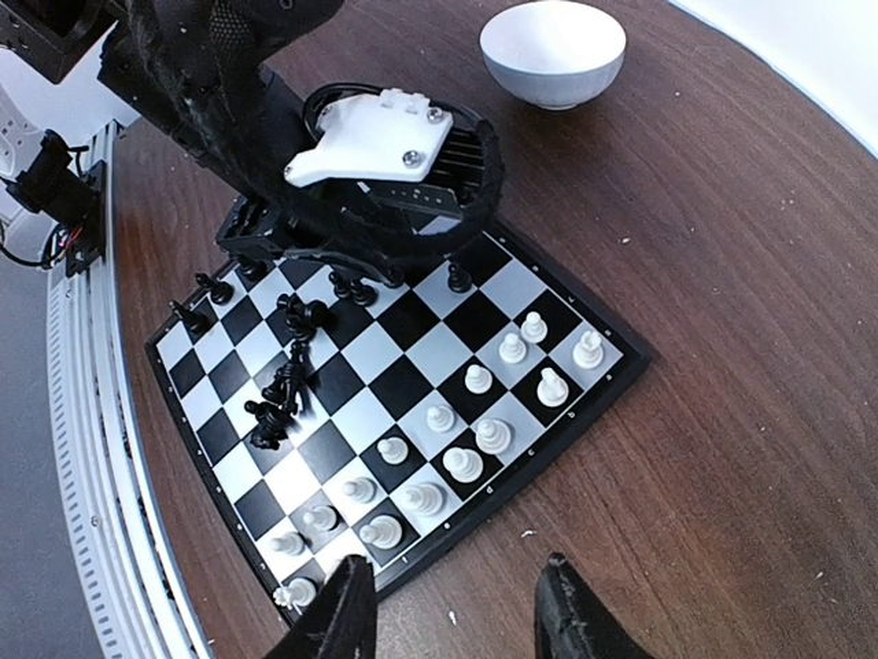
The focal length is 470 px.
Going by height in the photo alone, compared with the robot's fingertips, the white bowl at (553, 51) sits higher.
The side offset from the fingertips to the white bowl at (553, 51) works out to 9.6 cm right.
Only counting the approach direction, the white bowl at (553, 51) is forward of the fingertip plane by 37.7 cm.
